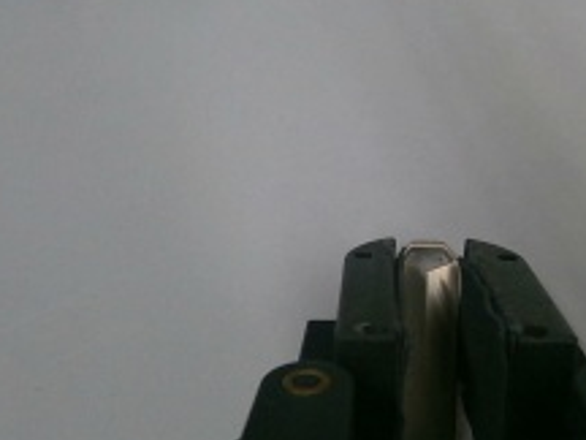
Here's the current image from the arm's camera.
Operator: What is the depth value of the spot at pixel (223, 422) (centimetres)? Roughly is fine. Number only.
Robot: 11
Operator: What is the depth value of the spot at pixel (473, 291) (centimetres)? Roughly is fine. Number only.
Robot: 8
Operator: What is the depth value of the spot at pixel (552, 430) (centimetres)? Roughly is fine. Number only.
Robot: 7
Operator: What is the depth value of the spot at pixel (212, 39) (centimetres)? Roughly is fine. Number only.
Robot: 14
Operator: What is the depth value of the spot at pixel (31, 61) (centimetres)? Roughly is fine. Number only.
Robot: 15
